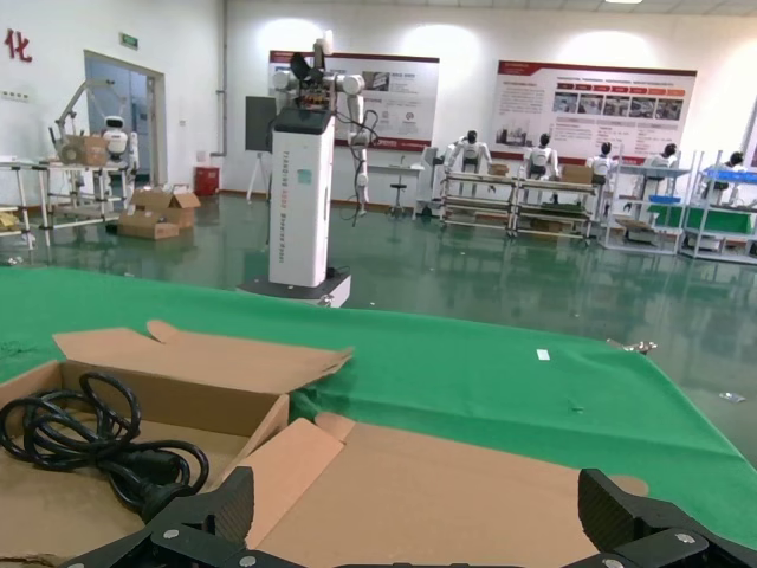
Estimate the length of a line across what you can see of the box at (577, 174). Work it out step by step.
True span ≈ 36.3 cm
Endpoints: (562, 173), (592, 175)
Apparent span = √((592 − 562)² + (175 − 173)²) = 30 px
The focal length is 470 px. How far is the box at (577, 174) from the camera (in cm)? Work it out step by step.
Distance = focal length × true span ÷ apparent span = 470 × 36.3 ÷ 30 = 568.7 cm
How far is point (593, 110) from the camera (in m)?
6.145
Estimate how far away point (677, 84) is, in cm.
591.7
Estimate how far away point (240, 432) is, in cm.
45.8
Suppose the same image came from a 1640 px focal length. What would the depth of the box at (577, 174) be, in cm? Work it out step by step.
Distance = focal length × true span ÷ apparent span = 1640 × 36.3 ÷ 30 = 1984.4 cm
